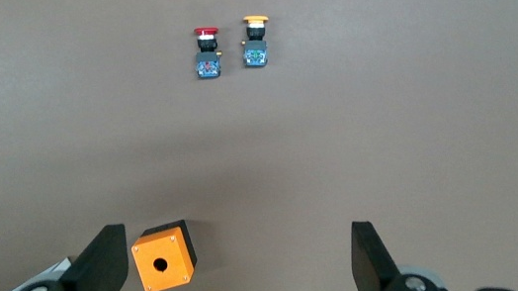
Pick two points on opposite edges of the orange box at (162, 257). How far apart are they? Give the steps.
Real span: about 8.8 cm
Endpoints: (137, 266), (192, 248)
Span in pixels = sqrt((192 - 137)^2 + (266 - 248)^2) = 58 px
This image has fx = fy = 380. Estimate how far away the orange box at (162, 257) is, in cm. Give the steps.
Distance = focal length * real span / span in pixels = 380 * 8.8 / 58 = 57.7 cm
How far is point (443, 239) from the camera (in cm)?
62.9
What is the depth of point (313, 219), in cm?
63.3
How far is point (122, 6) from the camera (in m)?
0.620
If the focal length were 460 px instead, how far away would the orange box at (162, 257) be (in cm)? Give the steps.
Distance = focal length * real span / span in pixels = 460 * 8.8 / 58 = 69.8 cm
